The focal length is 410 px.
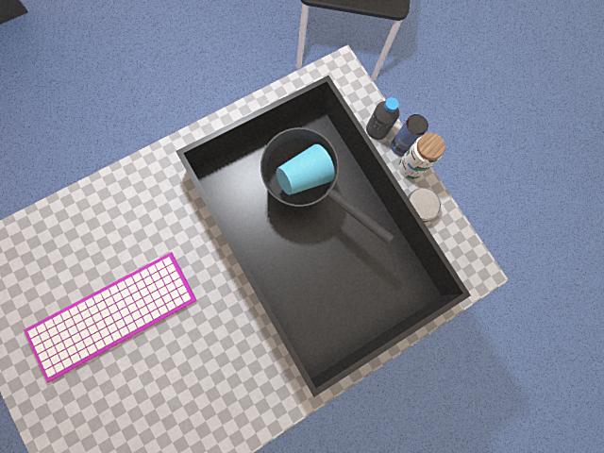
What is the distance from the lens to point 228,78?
2005 mm

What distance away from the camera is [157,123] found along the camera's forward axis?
6.333 feet

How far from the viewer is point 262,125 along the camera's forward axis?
1004 mm

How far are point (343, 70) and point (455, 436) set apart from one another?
1.555 m

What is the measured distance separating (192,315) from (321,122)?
1.913 feet

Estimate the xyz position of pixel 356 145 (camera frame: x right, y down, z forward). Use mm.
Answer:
(133, -199, 1009)

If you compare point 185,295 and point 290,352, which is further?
point 185,295

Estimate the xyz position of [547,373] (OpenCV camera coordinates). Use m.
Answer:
(1.094, 0.653, 1.826)

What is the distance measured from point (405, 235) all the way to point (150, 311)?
631 mm

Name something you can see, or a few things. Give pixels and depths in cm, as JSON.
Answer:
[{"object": "can", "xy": [409, 134], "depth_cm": 95.9}, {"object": "jar", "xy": [422, 156], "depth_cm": 93.2}, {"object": "keyboard", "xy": [109, 316], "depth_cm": 92.4}, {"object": "bottle", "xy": [383, 119], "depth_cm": 98.1}]

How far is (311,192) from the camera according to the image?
0.980m

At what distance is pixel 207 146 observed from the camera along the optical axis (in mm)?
943

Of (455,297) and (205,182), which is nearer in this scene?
(455,297)

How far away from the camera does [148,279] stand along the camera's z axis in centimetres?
94.7

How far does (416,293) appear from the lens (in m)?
1.001

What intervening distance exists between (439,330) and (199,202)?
4.268ft

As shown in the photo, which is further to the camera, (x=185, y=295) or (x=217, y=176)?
(x=217, y=176)

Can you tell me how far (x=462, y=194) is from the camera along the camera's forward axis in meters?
1.971
